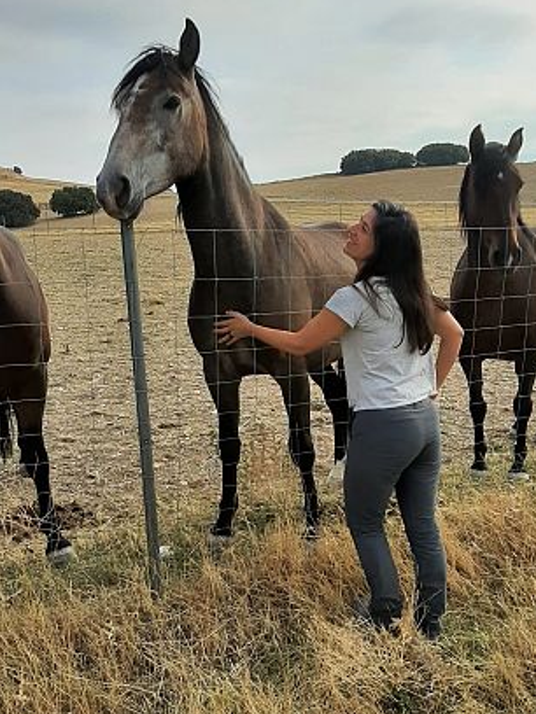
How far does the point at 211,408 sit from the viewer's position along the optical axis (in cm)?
734

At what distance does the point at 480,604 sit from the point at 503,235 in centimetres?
285

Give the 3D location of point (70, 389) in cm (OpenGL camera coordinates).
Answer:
(-211, -35, -817)

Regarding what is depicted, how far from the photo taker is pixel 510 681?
2764 millimetres

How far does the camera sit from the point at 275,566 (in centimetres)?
362

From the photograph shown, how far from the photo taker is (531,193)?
5591 centimetres

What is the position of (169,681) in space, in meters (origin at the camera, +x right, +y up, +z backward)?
(-0.38, -1.25, -2.84)

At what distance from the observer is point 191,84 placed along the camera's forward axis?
3.87m

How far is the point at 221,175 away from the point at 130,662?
2480 millimetres

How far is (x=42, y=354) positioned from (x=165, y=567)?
4.60ft

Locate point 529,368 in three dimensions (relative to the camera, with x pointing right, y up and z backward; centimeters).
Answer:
(199, -9, -574)

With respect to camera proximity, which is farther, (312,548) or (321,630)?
(312,548)

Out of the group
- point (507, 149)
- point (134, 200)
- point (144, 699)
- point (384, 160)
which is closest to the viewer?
point (144, 699)

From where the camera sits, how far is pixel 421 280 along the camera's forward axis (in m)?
2.91

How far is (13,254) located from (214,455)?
229 centimetres

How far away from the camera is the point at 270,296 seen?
4.27 meters

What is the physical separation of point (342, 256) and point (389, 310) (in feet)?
7.96

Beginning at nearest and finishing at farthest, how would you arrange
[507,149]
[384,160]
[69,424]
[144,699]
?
1. [144,699]
2. [507,149]
3. [69,424]
4. [384,160]

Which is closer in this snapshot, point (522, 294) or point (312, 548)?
point (312, 548)

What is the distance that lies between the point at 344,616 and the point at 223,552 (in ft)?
3.37

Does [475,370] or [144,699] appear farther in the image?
[475,370]

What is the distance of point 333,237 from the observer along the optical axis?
18.0 feet

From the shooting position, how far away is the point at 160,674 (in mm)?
2890
